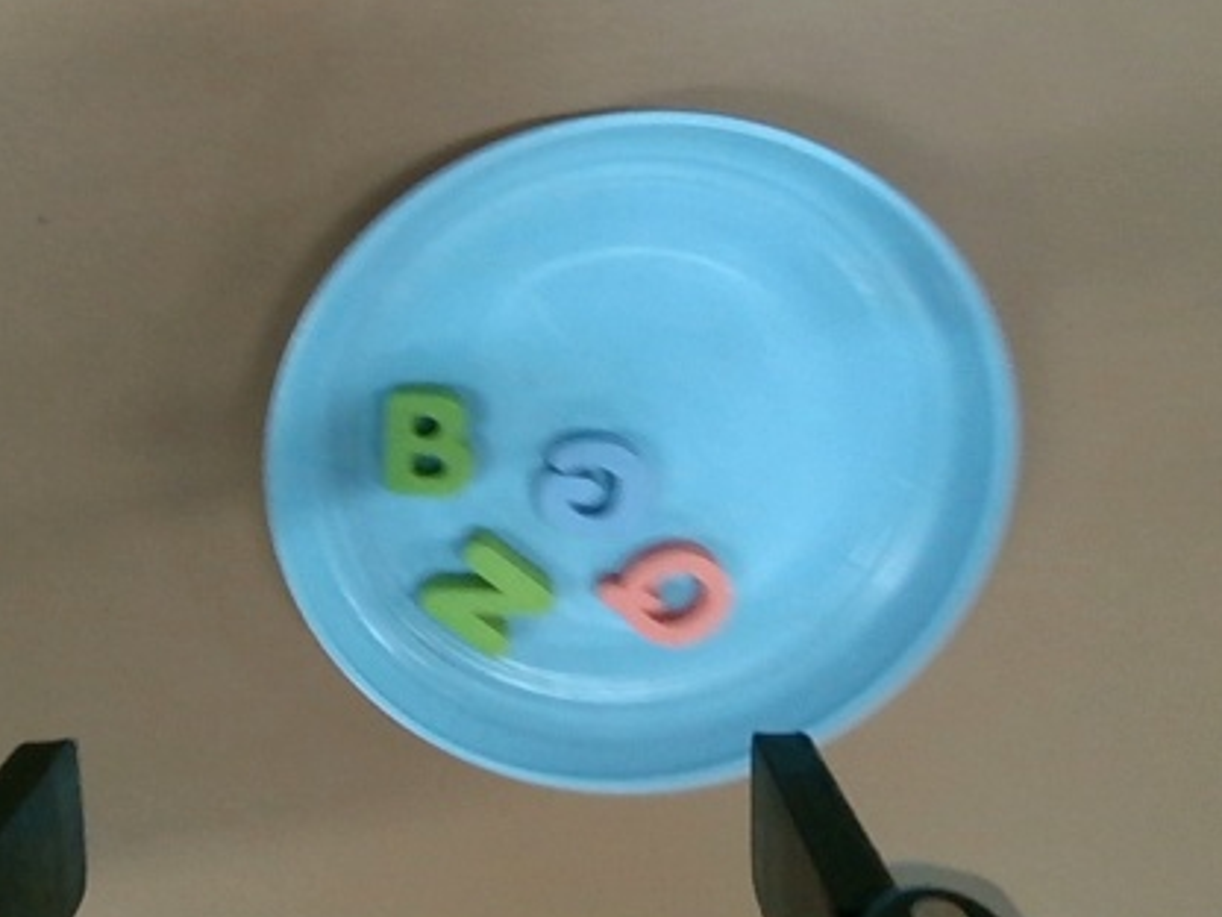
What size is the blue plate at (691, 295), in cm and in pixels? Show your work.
Physical size ~ 20.0 cm
Edges: (265, 451), (1014, 451)
Size in pixels = 1014 - 265 = 749 px
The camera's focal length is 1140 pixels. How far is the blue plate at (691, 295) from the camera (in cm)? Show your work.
Depth = focal length * physical size / size in pixels = 1140 * 20.0 / 749 = 30.4 cm
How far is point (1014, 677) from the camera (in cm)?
34.5
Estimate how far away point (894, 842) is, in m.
0.365
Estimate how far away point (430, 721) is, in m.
0.328
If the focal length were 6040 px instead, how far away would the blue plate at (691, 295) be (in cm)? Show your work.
Depth = focal length * physical size / size in pixels = 6040 * 20.0 / 749 = 161.3 cm
